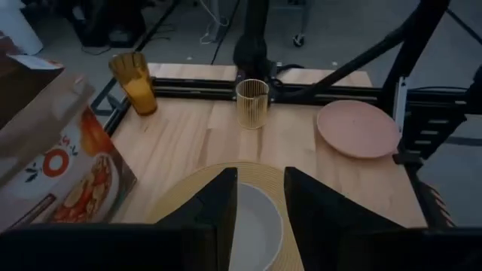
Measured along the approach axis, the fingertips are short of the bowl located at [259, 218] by 28.4 cm.
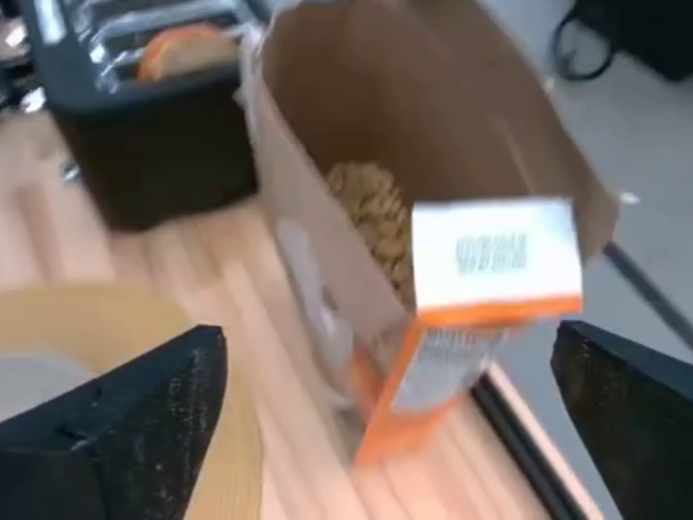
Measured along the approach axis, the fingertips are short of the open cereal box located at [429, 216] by 7.7 cm.
